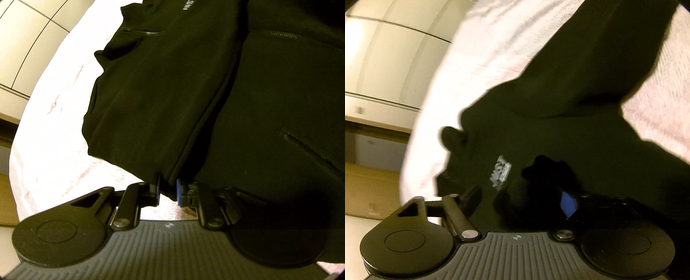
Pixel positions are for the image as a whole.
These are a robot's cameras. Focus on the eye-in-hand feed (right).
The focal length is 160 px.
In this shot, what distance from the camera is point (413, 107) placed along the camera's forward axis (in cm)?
145.8

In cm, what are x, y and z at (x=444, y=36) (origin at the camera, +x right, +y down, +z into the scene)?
(-74.6, -113.2, 117.0)

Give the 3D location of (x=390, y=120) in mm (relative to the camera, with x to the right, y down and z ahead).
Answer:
(-1456, -328, 1355)

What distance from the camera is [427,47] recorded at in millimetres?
1164

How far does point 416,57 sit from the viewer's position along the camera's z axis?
116.3cm

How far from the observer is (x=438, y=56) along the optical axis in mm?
1282

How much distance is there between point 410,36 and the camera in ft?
3.216

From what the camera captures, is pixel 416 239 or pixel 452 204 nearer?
pixel 416 239

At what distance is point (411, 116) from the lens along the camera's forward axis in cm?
149.1

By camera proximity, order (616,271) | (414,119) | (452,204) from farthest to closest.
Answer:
(414,119) > (452,204) > (616,271)

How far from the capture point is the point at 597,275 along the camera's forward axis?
0.112 feet

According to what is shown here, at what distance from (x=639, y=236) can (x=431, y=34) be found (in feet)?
5.976

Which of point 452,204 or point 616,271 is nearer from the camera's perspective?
point 616,271

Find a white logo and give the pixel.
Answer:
(501,171)

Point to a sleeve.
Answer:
[603,49]

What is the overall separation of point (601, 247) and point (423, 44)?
71.37 inches

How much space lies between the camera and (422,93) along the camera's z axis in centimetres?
142.4

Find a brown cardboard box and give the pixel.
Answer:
[368,189]

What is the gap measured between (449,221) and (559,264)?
2.11 inches

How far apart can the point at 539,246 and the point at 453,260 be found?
3.1cm
